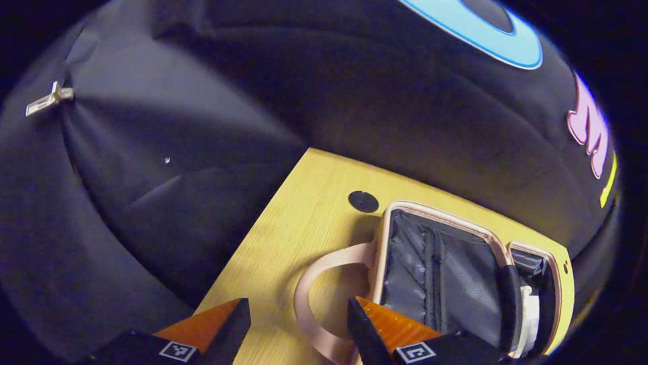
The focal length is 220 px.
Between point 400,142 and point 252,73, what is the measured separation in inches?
10.96

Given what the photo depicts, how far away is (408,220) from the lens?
278 millimetres

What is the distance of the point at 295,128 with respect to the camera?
1.286 ft

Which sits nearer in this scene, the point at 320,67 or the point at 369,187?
the point at 320,67

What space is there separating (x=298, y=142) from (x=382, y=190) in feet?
0.641

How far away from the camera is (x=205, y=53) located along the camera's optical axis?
0.252m

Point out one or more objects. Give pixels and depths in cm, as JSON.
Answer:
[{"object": "suitcase handle", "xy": [304, 303], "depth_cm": 18.6}]

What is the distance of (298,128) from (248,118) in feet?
0.313

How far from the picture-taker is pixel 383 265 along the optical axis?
0.656 feet

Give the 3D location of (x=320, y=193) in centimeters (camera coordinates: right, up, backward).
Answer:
(-0.6, -2.1, -35.9)

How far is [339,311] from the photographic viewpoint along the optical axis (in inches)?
8.11

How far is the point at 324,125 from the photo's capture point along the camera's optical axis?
0.373 meters

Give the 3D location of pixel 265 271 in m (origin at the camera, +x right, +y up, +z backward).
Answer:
(-0.069, -0.122, -0.230)

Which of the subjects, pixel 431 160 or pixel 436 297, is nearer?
pixel 436 297

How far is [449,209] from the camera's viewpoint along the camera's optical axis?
1.298 feet

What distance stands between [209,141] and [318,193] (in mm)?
233

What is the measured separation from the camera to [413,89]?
26.3 cm

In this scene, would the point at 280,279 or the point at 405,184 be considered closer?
the point at 280,279
